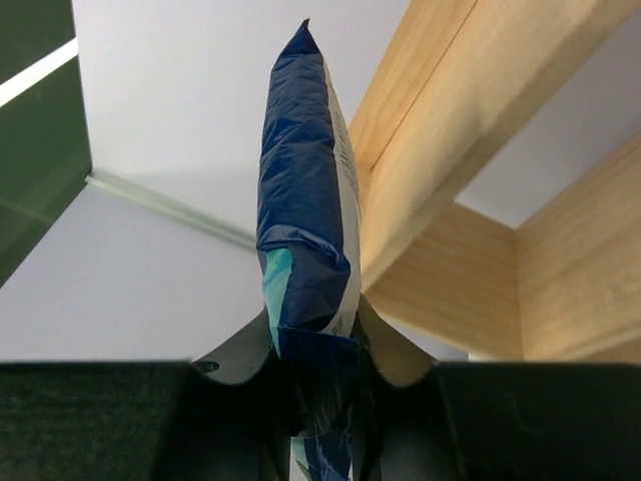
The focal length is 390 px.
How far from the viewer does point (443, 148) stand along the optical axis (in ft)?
0.89

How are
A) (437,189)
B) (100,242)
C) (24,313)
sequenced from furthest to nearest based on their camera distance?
(100,242), (24,313), (437,189)

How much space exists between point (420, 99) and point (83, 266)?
72.3 centimetres

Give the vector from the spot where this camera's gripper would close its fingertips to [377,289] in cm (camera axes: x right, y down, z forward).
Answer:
(5.6, 2.7, 25.9)

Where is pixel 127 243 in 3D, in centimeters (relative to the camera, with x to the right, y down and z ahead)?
(-42.1, -0.4, 83.4)

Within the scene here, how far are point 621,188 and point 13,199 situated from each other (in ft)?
8.44

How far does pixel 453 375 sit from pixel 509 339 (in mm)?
454

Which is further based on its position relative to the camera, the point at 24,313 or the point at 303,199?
the point at 24,313

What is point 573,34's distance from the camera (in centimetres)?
17.3

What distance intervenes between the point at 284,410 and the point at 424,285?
0.36m

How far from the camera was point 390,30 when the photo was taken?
1.656ft

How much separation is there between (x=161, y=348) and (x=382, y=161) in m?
0.55

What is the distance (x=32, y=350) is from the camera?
2.186ft

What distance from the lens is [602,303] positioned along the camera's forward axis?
35.2 cm

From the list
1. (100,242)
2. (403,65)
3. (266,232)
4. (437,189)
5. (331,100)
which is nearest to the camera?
(266,232)

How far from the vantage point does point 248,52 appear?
1.889 ft

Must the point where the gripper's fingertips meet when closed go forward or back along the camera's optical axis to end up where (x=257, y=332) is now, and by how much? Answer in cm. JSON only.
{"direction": "back", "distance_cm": 5.0}

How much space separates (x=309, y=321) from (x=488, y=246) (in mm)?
463

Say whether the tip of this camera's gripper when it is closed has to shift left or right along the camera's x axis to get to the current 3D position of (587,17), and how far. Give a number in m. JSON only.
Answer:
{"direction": "right", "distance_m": 0.115}

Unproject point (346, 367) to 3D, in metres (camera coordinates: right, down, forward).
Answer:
(0.005, 0.028, 0.089)

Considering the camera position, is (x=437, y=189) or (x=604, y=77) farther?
(x=604, y=77)

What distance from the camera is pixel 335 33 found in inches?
20.79

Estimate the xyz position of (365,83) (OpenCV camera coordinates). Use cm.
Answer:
(5.9, -23.3, 56.6)

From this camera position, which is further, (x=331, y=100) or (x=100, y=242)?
(x=100, y=242)

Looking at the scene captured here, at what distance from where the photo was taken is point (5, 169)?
6.430ft

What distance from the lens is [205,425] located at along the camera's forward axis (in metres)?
0.05

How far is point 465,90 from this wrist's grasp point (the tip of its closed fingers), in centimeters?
20.3
